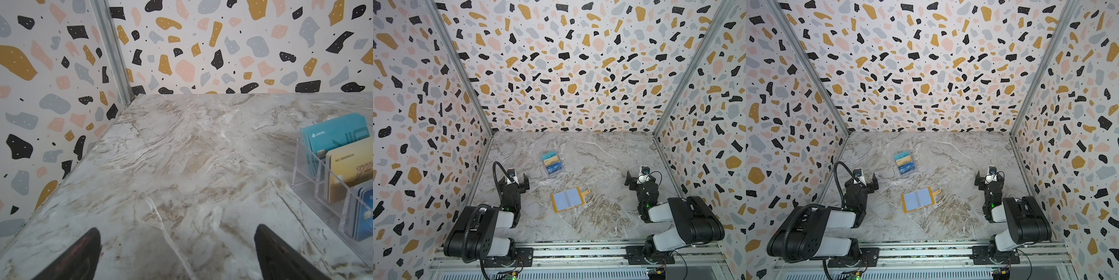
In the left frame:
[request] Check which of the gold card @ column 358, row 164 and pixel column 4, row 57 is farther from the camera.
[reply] Pixel column 4, row 57
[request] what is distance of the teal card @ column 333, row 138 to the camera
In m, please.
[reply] 0.200 metres
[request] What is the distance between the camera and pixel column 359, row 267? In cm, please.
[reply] 15.5 centimetres
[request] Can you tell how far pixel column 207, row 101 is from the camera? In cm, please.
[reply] 43.4 centimetres
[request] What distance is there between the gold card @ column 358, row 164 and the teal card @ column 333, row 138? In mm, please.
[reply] 34 millimetres
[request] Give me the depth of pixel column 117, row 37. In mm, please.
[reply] 437 millimetres
